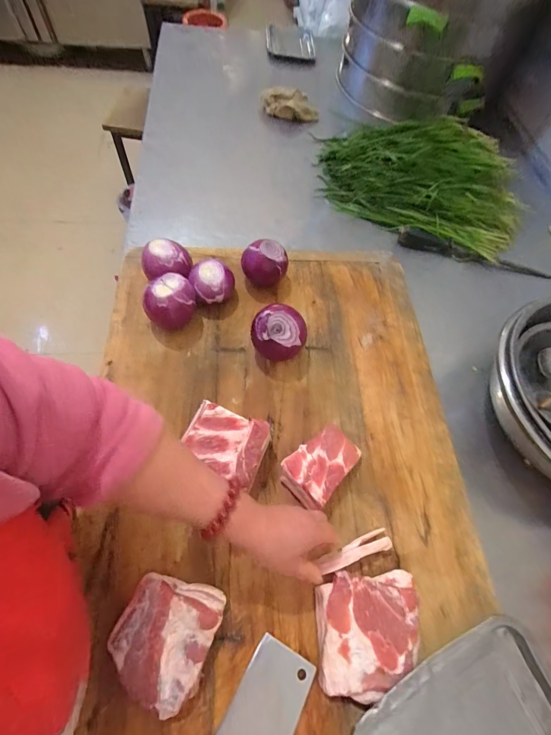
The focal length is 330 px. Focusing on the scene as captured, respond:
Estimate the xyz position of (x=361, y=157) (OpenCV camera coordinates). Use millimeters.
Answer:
(224, -545, 867)

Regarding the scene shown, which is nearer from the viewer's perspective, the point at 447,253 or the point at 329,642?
the point at 329,642

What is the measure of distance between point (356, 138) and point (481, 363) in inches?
27.05

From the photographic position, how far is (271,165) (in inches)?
46.49

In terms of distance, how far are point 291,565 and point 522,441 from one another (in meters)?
0.465

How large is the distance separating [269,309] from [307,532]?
0.329 m

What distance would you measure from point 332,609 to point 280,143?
4.003 feet

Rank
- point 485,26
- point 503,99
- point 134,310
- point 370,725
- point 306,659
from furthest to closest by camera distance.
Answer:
point 503,99 > point 485,26 > point 134,310 > point 306,659 > point 370,725

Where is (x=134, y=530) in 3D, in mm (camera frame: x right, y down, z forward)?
(-188, 217, 447)

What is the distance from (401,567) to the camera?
46.1 centimetres

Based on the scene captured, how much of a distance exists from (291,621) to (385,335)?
1.546ft

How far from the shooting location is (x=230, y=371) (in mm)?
581

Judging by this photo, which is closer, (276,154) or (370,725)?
(370,725)

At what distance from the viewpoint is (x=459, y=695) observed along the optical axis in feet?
1.289

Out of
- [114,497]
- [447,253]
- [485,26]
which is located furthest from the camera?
[485,26]

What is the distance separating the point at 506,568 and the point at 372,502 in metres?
0.406

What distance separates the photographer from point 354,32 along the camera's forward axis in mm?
1107

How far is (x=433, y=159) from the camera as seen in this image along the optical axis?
2.705 ft

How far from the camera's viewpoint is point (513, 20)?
97.6cm

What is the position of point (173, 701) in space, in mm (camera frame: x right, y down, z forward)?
(-109, 356, 357)

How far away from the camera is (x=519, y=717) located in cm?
39.5

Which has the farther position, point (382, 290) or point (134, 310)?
point (382, 290)

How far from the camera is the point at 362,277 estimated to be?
2.286 ft
